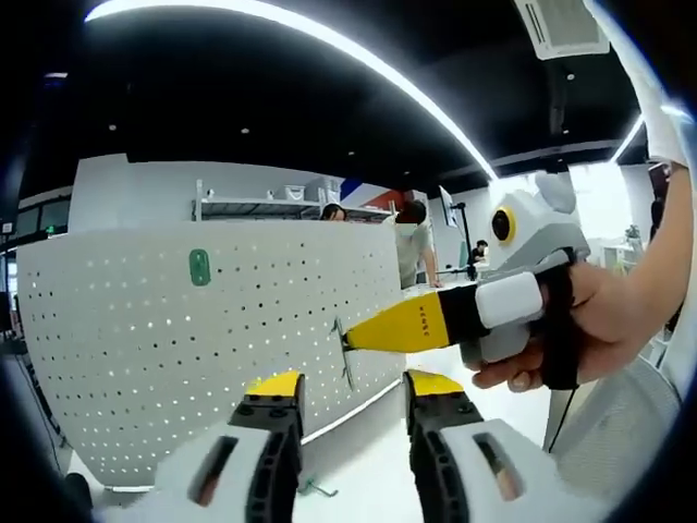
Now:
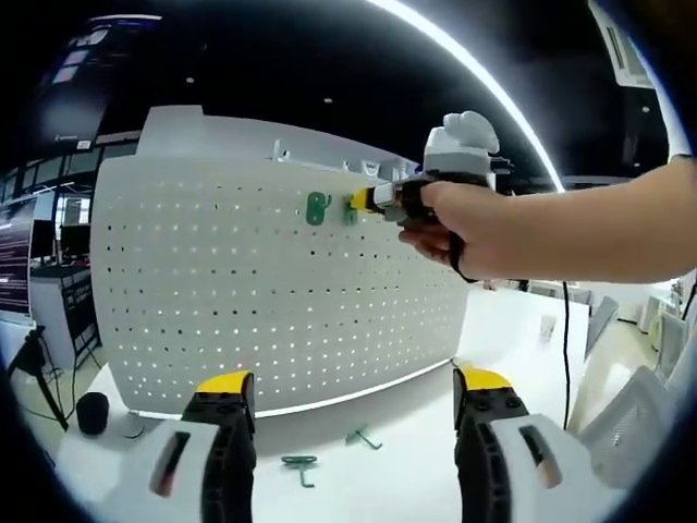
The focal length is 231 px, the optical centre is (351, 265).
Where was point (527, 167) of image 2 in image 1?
[455, 160]
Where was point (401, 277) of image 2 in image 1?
[315, 316]
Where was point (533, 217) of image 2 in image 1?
moved
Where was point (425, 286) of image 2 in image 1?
[347, 317]
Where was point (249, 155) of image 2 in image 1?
[177, 199]
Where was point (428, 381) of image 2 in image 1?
[379, 411]
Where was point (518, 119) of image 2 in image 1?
[439, 116]
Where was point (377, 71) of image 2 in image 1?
[292, 93]
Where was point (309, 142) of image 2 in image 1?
[234, 176]
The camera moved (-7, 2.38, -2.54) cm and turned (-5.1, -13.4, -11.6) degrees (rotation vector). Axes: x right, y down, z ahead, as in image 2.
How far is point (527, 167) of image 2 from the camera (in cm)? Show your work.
Same point in image 1: (455, 160)
Lens distortion: too large to triangulate
Estimated depth ≈ 306.7 cm
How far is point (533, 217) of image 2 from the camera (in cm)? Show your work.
Same point in image 1: it moved, so can't triangulate
Estimated depth ≈ 12.6 cm
